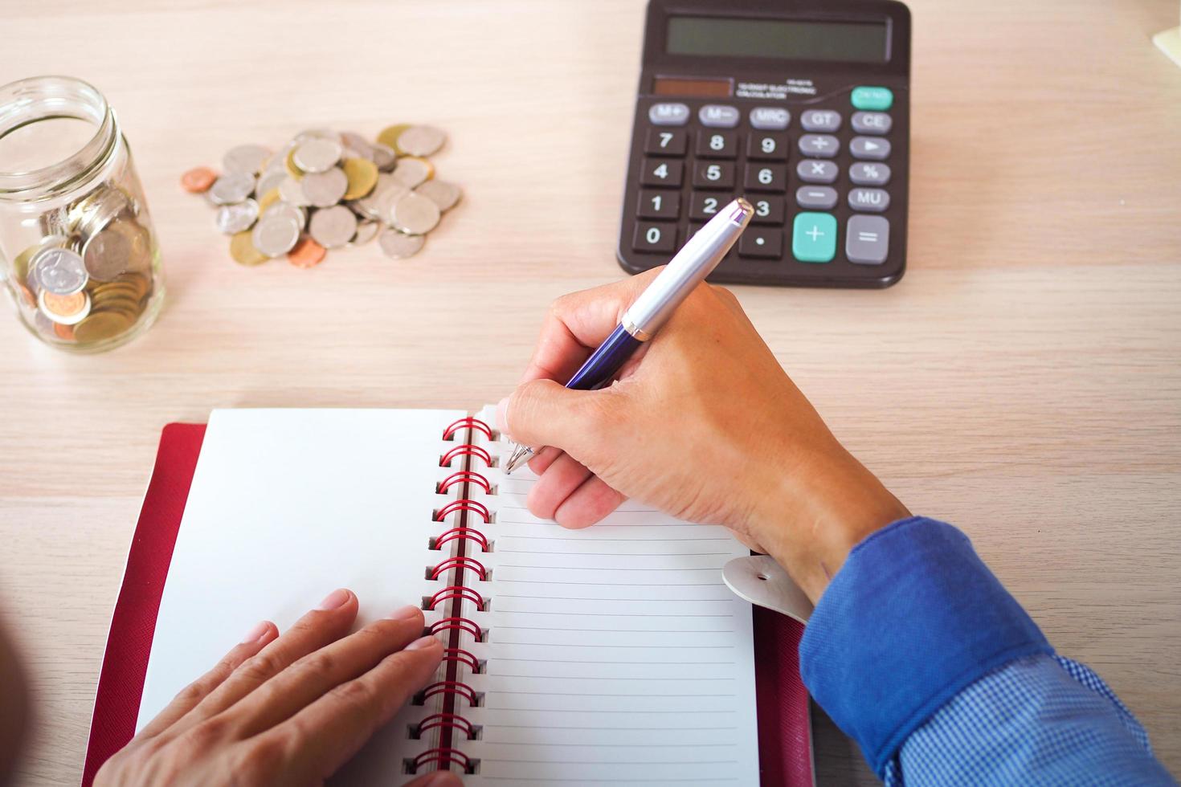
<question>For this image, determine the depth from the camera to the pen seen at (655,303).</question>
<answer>Around 513 mm</answer>
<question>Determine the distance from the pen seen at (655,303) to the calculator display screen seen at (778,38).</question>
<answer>Around 231 mm</answer>
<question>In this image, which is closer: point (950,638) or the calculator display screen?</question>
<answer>Point (950,638)</answer>
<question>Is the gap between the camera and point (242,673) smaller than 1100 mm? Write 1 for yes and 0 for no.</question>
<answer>1</answer>
